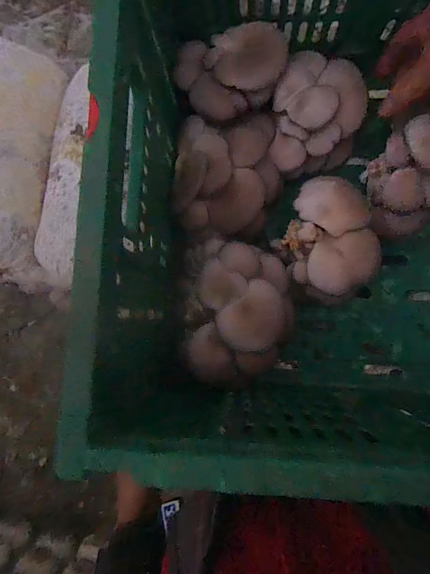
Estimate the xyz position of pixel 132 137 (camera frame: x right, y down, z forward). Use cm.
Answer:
(-5.7, -10.2, 22.7)

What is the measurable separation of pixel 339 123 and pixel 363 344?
23.8cm

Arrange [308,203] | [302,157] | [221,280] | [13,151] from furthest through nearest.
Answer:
1. [13,151]
2. [302,157]
3. [308,203]
4. [221,280]

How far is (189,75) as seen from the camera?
343 millimetres

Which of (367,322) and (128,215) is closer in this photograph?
(128,215)

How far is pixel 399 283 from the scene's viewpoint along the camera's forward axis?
378 millimetres

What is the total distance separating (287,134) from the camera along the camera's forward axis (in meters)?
0.35

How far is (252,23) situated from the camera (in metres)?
0.33

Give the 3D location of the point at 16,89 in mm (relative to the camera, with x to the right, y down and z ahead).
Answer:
(-269, -266, 450)

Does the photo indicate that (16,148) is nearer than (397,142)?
No

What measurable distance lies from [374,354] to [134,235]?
0.963 feet

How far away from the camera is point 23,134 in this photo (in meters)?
0.45

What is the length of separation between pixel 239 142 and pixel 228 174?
0.04m

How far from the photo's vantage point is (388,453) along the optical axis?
0.34 meters

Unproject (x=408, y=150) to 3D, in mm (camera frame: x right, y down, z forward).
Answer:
(170, -120, 292)

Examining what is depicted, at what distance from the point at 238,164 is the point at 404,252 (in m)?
0.22

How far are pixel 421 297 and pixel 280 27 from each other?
0.32 metres

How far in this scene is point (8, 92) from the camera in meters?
0.45

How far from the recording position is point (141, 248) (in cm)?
25.4

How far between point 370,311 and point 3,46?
0.59m

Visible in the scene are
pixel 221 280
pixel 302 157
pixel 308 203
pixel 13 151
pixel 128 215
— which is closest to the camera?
pixel 128 215

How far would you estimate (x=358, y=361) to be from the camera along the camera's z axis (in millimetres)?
374

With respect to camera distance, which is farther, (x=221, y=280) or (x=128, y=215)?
(x=221, y=280)
